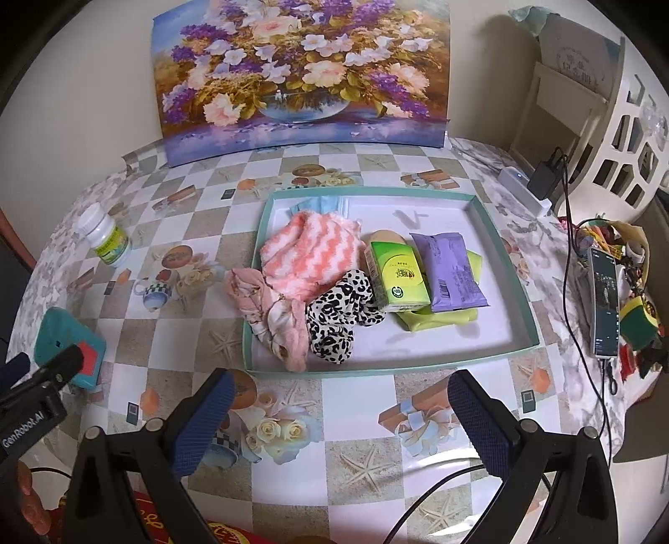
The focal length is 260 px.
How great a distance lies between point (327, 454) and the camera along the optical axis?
19.0 centimetres

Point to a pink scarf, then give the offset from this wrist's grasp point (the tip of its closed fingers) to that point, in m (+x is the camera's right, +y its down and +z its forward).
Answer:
(272, 318), offset (-0.053, -0.018, 0.067)

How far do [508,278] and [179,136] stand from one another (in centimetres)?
63.0

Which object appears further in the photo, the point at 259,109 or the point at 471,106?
the point at 471,106

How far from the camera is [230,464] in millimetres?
180

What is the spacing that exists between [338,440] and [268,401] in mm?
71

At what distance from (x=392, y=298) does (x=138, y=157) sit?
683mm

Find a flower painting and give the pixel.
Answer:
(300, 70)

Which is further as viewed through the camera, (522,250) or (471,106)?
(471,106)

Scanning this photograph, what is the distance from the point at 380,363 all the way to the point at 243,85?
0.510m

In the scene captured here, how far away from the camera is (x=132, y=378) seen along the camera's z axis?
214 millimetres

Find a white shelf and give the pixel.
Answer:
[606,116]

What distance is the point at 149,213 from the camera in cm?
35.2

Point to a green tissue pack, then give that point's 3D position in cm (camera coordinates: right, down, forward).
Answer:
[399, 275], at (5.3, -1.6, 21.8)

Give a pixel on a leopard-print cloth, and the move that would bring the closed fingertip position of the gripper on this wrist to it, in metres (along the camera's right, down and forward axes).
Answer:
(341, 318), offset (0.001, -0.016, 0.092)

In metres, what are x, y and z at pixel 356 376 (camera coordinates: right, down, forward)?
(0.016, 0.074, 0.223)

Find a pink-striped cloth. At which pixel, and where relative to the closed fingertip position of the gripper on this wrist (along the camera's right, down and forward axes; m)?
[313,255], offset (-0.024, -0.071, 0.095)

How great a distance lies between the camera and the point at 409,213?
0.329 metres

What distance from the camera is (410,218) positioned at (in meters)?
0.324

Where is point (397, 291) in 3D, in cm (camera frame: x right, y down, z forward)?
(4.8, -0.3, 20.9)

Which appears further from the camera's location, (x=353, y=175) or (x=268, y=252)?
(x=353, y=175)

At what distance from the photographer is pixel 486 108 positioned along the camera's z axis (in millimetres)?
418

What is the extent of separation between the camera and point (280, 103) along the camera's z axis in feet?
1.211
